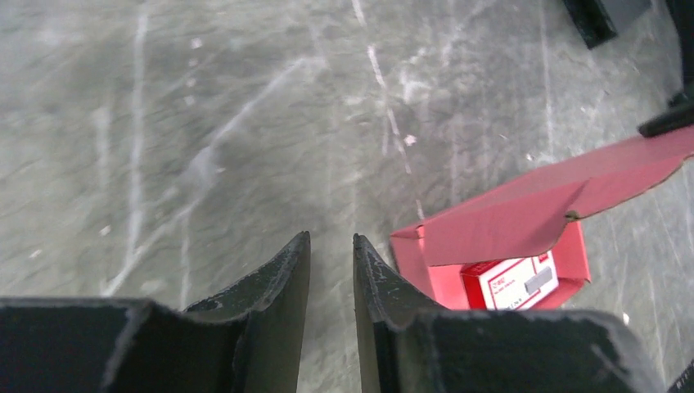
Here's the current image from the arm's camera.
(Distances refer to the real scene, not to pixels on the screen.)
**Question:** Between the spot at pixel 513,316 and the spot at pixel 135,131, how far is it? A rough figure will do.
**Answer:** As the crow flies, the spot at pixel 135,131 to the spot at pixel 513,316 is 16 centimetres.

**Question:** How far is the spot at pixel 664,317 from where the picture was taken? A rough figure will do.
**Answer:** From the viewpoint of this photo, the spot at pixel 664,317 is 32 centimetres away.

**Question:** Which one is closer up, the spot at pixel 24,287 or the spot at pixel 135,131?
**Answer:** Depth-wise, of the spot at pixel 24,287 and the spot at pixel 135,131, the nearer is the spot at pixel 24,287.

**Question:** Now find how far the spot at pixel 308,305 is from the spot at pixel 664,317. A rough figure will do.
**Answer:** A straight line from the spot at pixel 664,317 to the spot at pixel 308,305 would be 34 centimetres long.

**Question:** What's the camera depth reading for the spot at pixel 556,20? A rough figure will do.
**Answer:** The depth of the spot at pixel 556,20 is 32 centimetres.

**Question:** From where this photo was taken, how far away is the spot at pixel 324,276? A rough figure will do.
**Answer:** From the viewpoint of this photo, the spot at pixel 324,276 is 18 centimetres away.

